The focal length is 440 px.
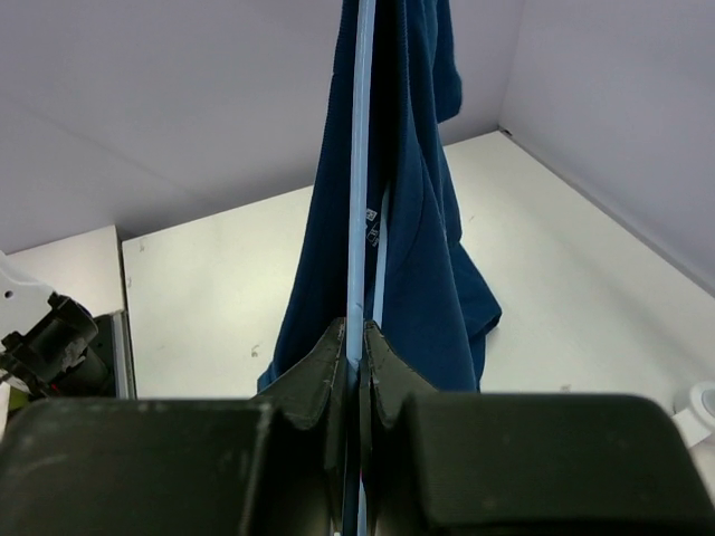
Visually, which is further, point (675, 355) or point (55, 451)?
point (675, 355)

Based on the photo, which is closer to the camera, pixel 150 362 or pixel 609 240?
pixel 150 362

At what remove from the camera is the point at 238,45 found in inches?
23.25

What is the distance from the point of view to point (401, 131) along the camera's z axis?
159mm

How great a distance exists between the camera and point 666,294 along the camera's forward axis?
1.856 feet

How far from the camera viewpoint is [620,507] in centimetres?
2.8

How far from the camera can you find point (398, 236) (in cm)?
18.1

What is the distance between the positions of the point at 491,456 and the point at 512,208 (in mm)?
713

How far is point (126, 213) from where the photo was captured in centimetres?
69.0

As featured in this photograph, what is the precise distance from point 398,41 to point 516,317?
46.4cm

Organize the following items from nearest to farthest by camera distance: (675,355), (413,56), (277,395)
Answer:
(277,395) < (413,56) < (675,355)

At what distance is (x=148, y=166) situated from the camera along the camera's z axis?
25.72 inches

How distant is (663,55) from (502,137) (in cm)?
30.7

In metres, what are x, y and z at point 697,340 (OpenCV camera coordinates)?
(0.408, 0.087, 0.516)

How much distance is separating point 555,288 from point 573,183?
0.25m

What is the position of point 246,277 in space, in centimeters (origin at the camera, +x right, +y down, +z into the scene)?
(-14.9, 1.6, 61.4)

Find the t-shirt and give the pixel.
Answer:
(413, 223)

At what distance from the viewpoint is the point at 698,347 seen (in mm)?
509

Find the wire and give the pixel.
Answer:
(358, 168)
